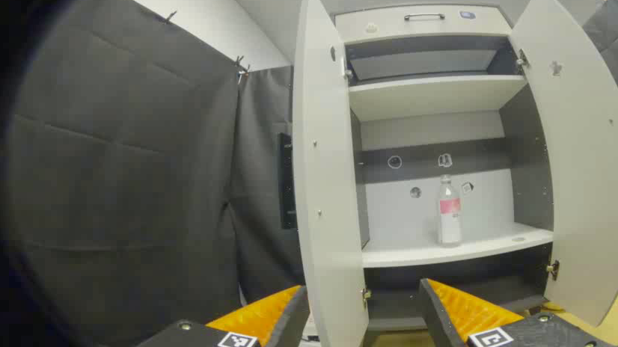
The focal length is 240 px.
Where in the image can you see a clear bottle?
(450, 211)

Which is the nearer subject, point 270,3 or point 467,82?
point 467,82

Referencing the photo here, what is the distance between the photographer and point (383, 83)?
1.746 feet

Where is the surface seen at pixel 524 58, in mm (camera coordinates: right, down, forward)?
(514, -331, 341)

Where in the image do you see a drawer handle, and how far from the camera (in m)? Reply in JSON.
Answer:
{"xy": [423, 17], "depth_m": 0.475}

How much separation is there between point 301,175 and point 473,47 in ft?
2.155

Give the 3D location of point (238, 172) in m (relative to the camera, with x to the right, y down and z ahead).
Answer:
(-0.351, -0.004, 1.144)

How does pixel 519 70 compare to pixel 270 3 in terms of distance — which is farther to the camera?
pixel 270 3

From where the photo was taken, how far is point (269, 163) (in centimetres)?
110.8

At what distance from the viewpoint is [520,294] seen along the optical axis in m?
0.366

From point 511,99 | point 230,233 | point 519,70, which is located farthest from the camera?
point 230,233

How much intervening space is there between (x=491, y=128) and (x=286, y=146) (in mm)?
710

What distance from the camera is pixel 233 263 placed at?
1.008m

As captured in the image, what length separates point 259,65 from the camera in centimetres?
216.9

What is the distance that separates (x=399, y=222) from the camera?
72.1cm

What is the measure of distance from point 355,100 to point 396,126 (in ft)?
0.714

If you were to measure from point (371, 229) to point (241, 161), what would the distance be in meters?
0.725

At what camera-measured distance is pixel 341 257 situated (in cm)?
37.5

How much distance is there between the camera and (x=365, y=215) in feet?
2.303
